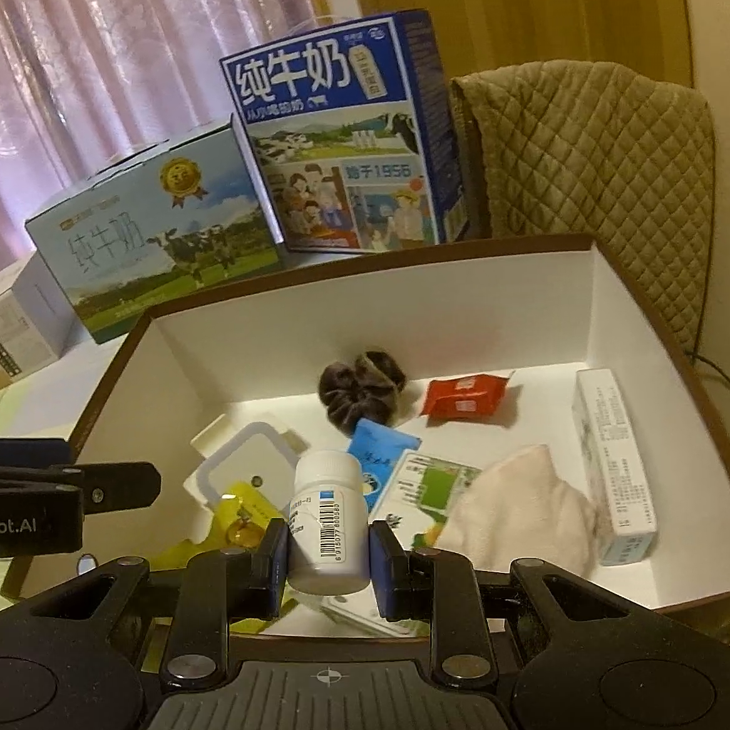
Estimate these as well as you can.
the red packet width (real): 3 cm
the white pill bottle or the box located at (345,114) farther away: The box
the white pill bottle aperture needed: 2 cm
